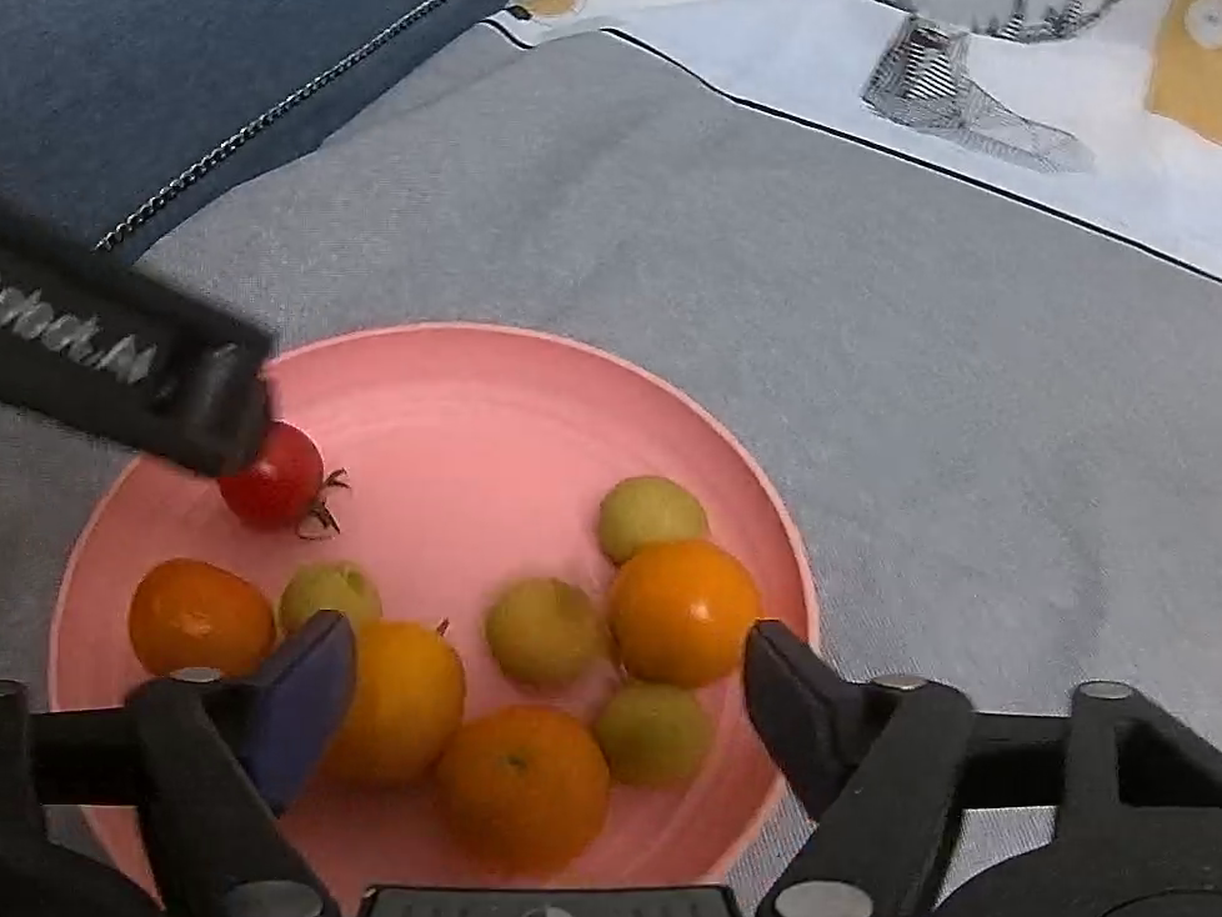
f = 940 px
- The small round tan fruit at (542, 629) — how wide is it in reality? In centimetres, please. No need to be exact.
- roughly 3 centimetres
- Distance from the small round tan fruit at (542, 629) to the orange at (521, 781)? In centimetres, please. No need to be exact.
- roughly 5 centimetres
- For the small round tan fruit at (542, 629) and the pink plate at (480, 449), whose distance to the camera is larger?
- the pink plate
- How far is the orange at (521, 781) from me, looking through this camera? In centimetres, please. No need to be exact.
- roughly 19 centimetres
